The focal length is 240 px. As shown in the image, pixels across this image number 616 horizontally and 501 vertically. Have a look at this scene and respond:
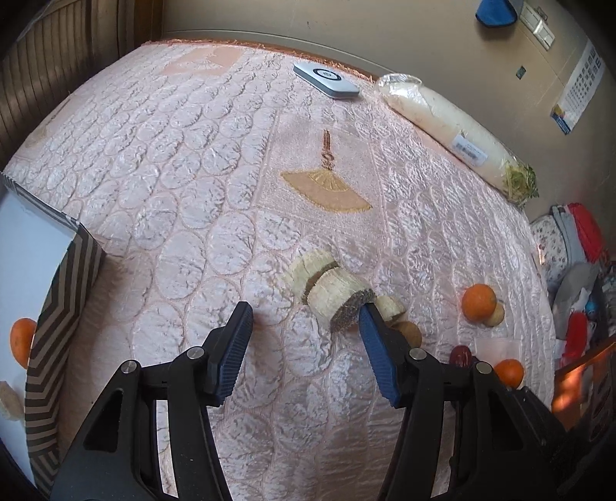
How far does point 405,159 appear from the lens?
242 mm

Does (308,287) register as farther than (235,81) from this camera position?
No

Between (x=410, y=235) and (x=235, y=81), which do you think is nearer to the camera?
(x=410, y=235)

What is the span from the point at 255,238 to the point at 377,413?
0.135 metres

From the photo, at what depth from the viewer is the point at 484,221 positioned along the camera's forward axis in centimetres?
23.9

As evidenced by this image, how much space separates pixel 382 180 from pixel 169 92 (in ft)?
0.845

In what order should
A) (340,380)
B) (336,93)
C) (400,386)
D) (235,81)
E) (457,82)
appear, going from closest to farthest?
(400,386) < (340,380) < (235,81) < (336,93) < (457,82)

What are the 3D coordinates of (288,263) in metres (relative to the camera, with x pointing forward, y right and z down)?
(0.146, -0.010, 0.007)

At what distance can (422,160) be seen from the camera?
0.838 ft

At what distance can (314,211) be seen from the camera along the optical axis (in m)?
0.170

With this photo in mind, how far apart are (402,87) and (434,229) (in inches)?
8.62

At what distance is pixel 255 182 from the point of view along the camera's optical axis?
0.167 metres

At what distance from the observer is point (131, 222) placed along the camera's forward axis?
12.6 cm

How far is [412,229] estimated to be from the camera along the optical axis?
19.0 centimetres

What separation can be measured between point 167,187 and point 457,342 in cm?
25.2

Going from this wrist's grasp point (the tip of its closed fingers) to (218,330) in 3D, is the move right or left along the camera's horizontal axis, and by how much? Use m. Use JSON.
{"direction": "left", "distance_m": 0.036}

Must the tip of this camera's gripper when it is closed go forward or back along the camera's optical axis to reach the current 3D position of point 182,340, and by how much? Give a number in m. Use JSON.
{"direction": "back", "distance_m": 0.022}

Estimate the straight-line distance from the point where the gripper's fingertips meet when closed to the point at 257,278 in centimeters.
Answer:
3.4

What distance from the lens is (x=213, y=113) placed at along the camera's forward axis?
19.2 cm

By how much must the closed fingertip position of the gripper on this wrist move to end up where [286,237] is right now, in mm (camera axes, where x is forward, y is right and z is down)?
(23, -12, -44)

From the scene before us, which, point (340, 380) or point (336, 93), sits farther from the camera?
point (336, 93)

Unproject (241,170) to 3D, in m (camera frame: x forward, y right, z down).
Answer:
(0.169, -0.048, -0.062)

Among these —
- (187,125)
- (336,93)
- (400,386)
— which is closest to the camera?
(400,386)

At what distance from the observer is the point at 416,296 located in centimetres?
16.2

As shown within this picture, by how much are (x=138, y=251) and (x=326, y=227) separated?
5.01 inches

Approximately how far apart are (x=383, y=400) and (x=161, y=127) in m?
0.280

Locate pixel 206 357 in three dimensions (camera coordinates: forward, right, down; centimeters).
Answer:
(7.4, -3.6, 3.8)
